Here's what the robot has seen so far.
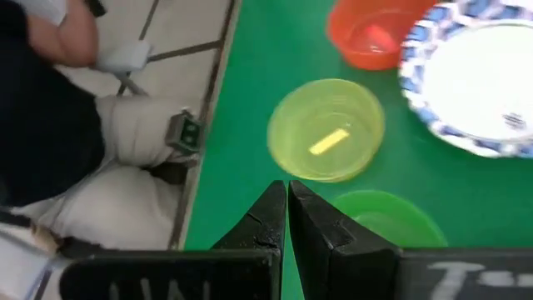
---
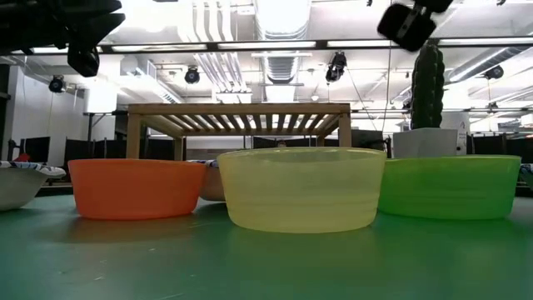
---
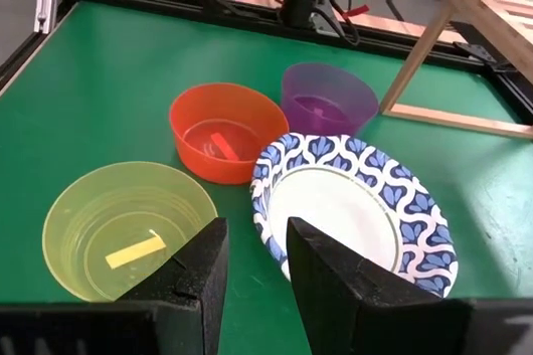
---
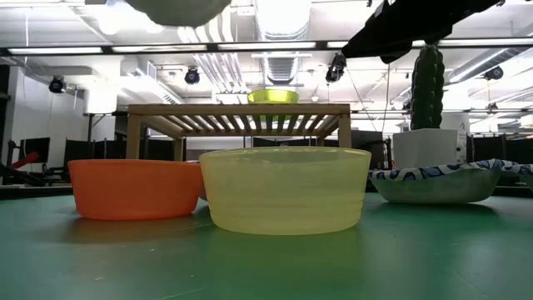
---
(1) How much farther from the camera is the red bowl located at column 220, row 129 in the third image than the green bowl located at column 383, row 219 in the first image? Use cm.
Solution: 9.6 centimetres
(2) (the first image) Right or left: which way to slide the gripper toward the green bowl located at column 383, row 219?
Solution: Right
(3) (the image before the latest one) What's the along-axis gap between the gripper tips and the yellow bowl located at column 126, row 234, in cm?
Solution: Around 14.2 centimetres
